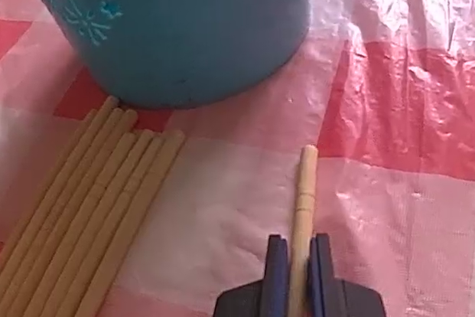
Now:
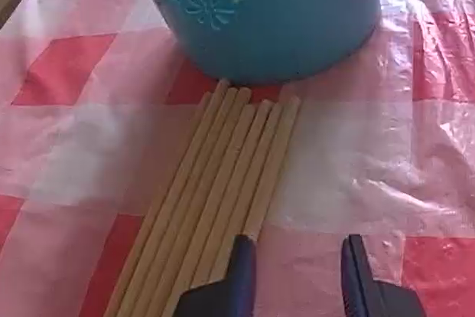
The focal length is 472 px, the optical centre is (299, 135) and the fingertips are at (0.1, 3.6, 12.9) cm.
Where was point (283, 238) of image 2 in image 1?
[127, 301]
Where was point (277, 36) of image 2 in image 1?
[162, 58]
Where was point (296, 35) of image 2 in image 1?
[186, 58]
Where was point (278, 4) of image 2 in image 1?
[161, 23]
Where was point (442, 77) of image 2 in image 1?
[357, 129]
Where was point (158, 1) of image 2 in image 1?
[45, 2]
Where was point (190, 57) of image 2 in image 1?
[86, 64]
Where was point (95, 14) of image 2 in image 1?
out of view
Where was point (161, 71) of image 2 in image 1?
[59, 75]
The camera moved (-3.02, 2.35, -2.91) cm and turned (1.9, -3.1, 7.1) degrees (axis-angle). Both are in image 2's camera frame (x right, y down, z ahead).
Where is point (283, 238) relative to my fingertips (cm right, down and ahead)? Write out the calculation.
In image 1: (127, 301)
Lens distortion: too large to triangulate
Estimated depth ~ 15.4 cm
Right of the camera = (x - centre x) * depth / focal length = (283 - 299) * 15.4 / 472 = -0.5 cm
Down from the camera = (y - centre y) * depth / focal length = (238 - 135) * 15.4 / 472 = 3.4 cm
From the fingertips = (right, down, depth) - fingertips = (-0.5, 3.4, 15.4) - (0.1, 3.6, 12.9) = (-0.6, -0.2, 2.5) cm
Would the fingertips close on that exact spot? no
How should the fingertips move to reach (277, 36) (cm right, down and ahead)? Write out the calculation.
In image 1: (162, 58)
Lens distortion: small
With the camera's turn undone = (162, 58) rotated by (-1.9, 3.1, -7.1) degrees = (182, 91)
Parallax in x = 182 - 277 = -95 px
Pixels from centre = 182 - 299 = -117 px
Depth = (focal length * move right - pixels from centre * move ahead) / parallax = (472 * (-3.02) - (-117) * (-2.91)) / (-95) = (-1425.44 - 340.47) / (-95) = -1765.91 / (-95) = 18.6 cm
Right of the camera = (x - centre x) * depth / focal length = (277 - 299) * 18.6 / 472 = -0.9 cm
Down from the camera = (y - centre y) * depth / focal length = (36 - 135) * 18.6 / 472 = -3.9 cm
From the fingertips = (right, down, depth) - fingertips = (-0.9, -3.9, 18.6) - (0.1, 3.6, 12.9) = (-1.0, -7.5, 5.7) cm
Would the fingertips close on that exact spot? no
